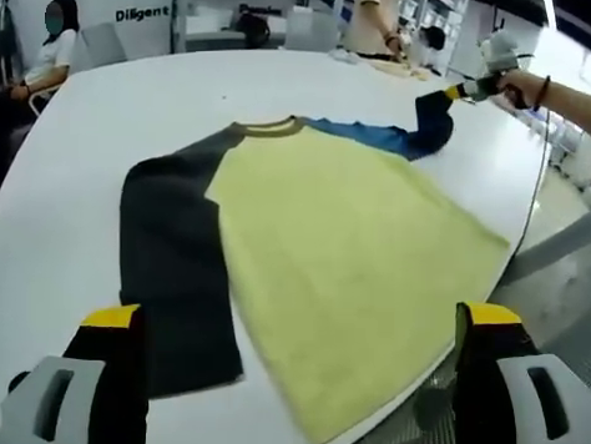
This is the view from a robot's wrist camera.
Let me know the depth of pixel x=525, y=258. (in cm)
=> 29.3 cm
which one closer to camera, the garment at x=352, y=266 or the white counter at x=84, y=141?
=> the garment
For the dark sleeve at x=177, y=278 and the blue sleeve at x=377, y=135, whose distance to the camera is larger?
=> the blue sleeve
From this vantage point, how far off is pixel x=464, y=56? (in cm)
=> 333.0 cm
